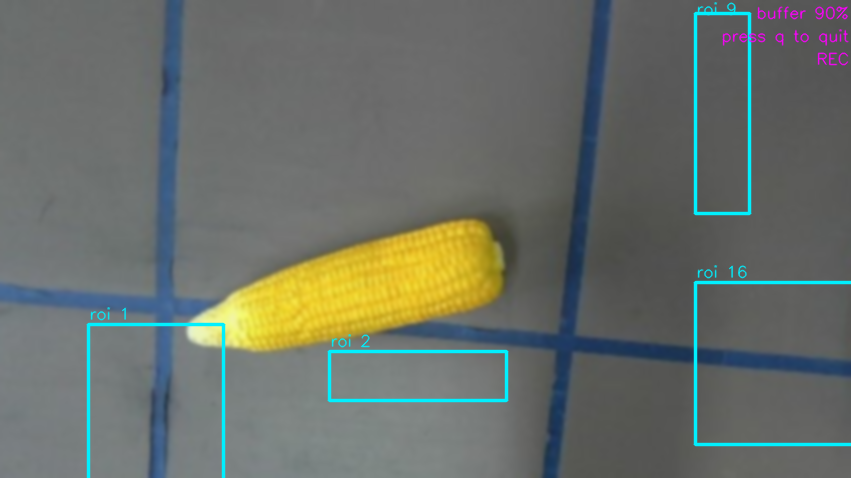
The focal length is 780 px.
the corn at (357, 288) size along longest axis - 18.6 cm
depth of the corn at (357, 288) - 42.0 cm
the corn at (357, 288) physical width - 4.7 cm
